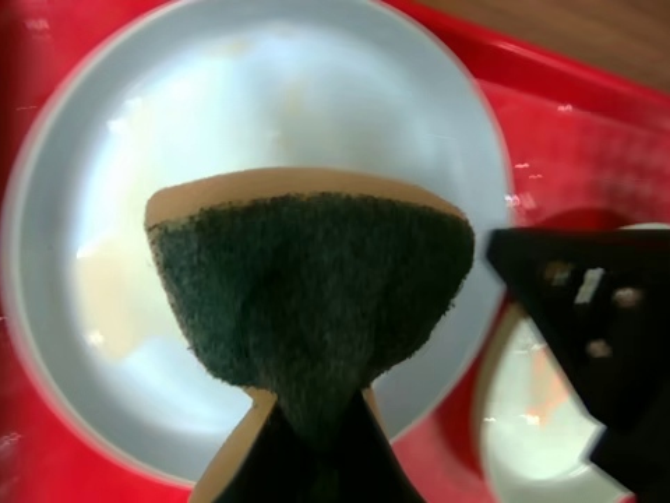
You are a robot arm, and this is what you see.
Q: I want the one farther from the camera, the point at (454, 280) or the point at (24, 218). Tell me briefly.
A: Probably the point at (24, 218).
Q: Tell me the distance between the camera and the point at (56, 337). Tell me briefly.
A: I'd say 15.4 centimeters.
Q: Checking: how far is the point at (95, 207) from my camera right now? Tell me briefly.
A: Around 15.0 centimeters.
Q: How far does the point at (617, 436) lie from the point of view of this shot? Tell me briefly.
A: Maybe 13.9 centimeters.
Q: Give me the range from the camera to the point at (508, 382). Tell me briefly.
A: 24.7 centimeters, roughly.
